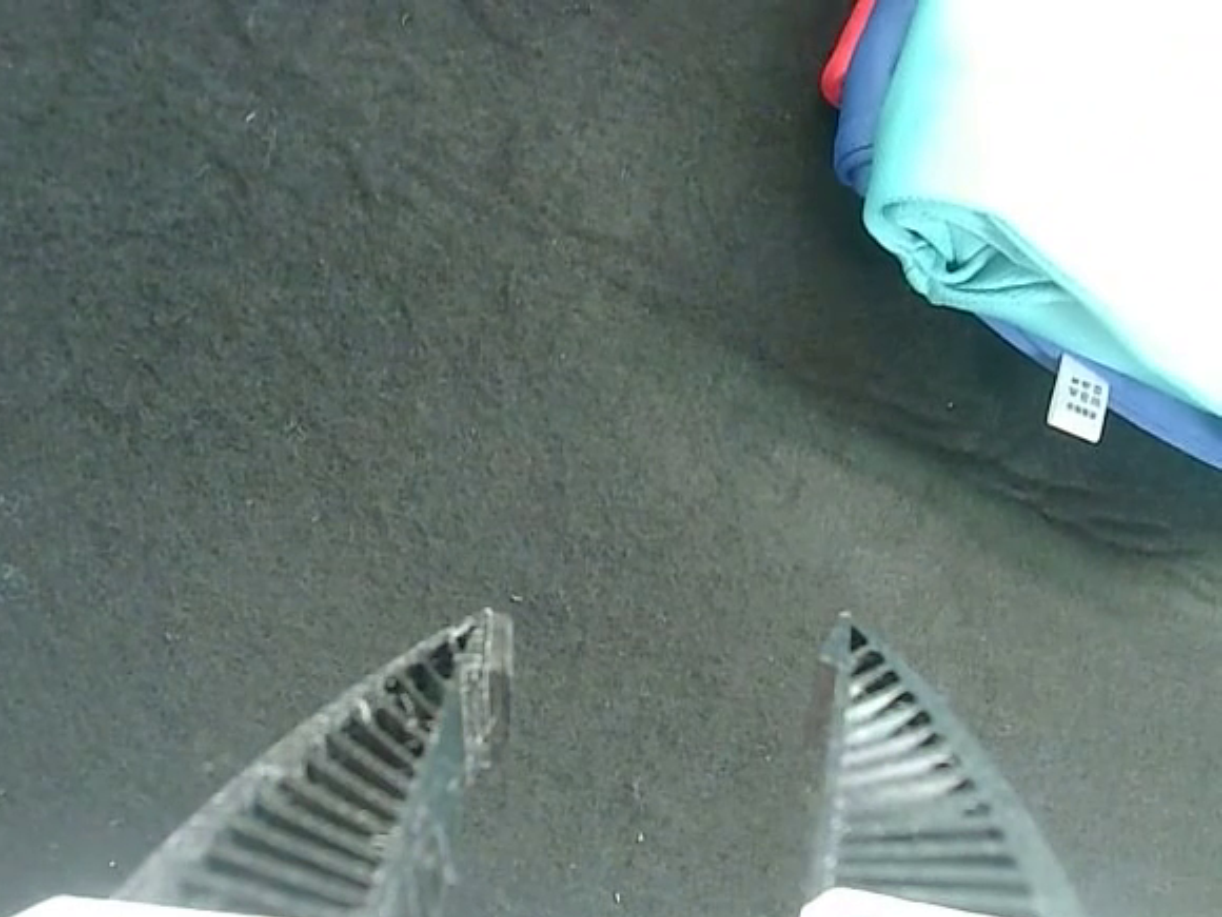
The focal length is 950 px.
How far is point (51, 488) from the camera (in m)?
0.216
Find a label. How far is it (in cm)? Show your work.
Position in the image: (1075, 399)
Edges: (1070, 436), (1088, 371)
Size in the image = sqrt((1088 - 1070)^2 + (436 - 371)^2) = 67 px
Real size ≈ 1.7 cm
Depth = focal length * real size / size in the image = 950 * 1.7 / 67 = 24.1 cm
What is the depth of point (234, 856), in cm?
8.7
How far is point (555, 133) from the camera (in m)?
0.244
